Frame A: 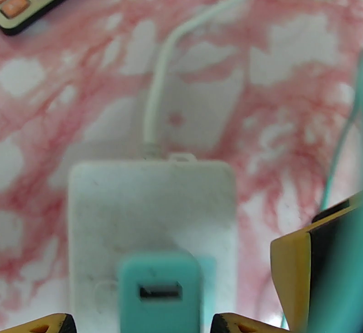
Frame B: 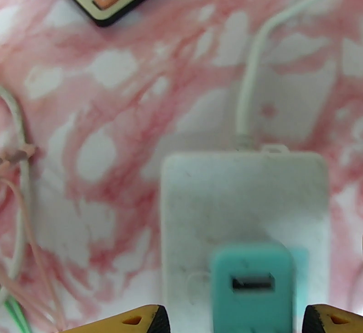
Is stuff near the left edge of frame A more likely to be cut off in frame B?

no

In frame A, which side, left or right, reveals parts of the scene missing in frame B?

right

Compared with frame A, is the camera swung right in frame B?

no

